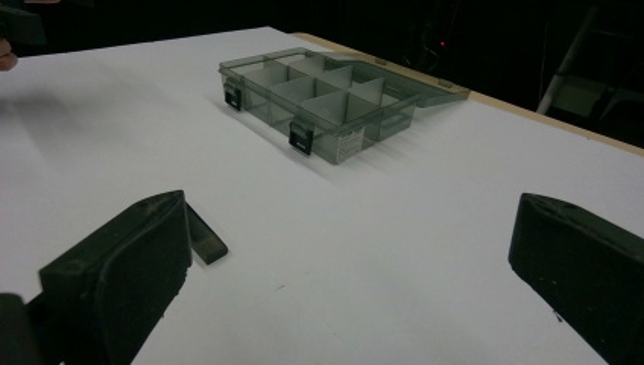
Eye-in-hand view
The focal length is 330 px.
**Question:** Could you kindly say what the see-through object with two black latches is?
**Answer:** A compartment organizer box

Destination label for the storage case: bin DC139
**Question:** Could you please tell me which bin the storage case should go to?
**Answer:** The storage case should go to bin DC139.

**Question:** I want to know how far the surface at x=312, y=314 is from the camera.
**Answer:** Seen from the camera, the surface at x=312, y=314 lies at a depth of 7.4 inches.

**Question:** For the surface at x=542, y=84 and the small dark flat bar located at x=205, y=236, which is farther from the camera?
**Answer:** Between the surface at x=542, y=84 and the small dark flat bar located at x=205, y=236, the one lying at greater depth is the surface at x=542, y=84.

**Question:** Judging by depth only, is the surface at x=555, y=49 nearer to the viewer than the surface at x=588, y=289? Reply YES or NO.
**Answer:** NO

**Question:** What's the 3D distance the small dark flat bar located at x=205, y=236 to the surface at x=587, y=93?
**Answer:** The surface at x=587, y=93 lies at a distance from the small dark flat bar located at x=205, y=236 of about 61.8 inches.

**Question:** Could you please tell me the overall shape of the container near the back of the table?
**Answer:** Rectangular

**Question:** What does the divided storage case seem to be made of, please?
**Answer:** Translucent plastic

